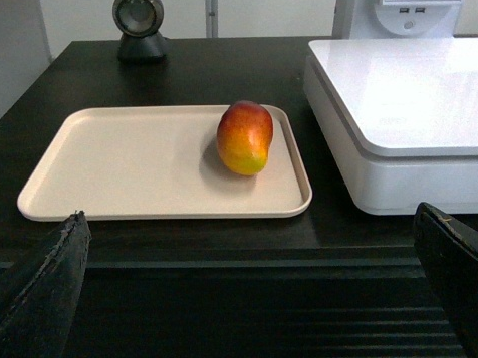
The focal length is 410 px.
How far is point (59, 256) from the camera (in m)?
0.084
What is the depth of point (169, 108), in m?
0.577
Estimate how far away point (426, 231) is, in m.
0.095
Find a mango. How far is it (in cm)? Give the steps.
Position in the image: (245, 138)
Opposite edges: (217, 132), (270, 144)
Apparent span = √((270 - 217)² + (144 - 132)²) = 54 px
Real span ≈ 5.9 cm
Distance from the camera = focal length × real span / apparent span = 410 × 5.9 / 54 = 44.8 cm
